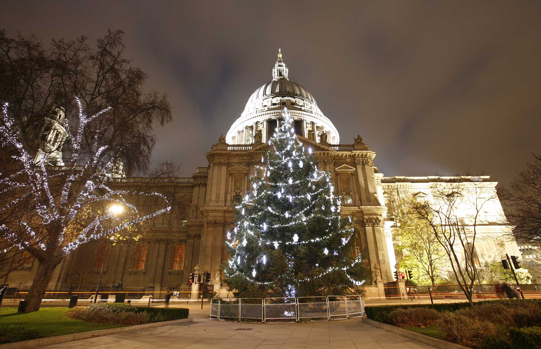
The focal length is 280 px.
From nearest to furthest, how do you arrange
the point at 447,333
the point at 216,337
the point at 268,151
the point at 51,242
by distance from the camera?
the point at 447,333
the point at 216,337
the point at 51,242
the point at 268,151

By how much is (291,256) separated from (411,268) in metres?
24.4

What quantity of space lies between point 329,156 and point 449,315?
29.9 metres

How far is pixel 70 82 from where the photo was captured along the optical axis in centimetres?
1579

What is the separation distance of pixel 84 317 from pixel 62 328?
8.36 feet

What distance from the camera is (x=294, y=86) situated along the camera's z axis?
225ft

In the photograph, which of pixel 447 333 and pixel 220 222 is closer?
pixel 447 333

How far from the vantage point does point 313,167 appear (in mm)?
19219

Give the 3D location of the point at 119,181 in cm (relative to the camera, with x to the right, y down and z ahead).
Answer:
(-2038, 88, 3756)

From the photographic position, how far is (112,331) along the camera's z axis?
10.4 metres

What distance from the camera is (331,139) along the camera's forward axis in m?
63.0

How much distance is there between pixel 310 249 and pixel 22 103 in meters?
16.8

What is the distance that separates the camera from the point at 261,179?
1950 cm

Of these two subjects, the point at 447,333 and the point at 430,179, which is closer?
the point at 447,333

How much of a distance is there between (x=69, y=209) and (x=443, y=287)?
1319 inches

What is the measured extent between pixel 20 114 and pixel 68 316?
394 inches

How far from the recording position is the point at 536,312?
7.89 m

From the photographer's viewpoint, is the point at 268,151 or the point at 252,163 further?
the point at 252,163

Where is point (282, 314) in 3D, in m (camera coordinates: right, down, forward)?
(0.59, 6.97, 13.87)

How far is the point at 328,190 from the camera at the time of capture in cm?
1844

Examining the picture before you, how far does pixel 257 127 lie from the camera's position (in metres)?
58.3

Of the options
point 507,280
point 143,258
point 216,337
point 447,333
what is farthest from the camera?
point 143,258

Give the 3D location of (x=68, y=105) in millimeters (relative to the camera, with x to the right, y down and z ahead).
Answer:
(-11646, -3960, 16000)
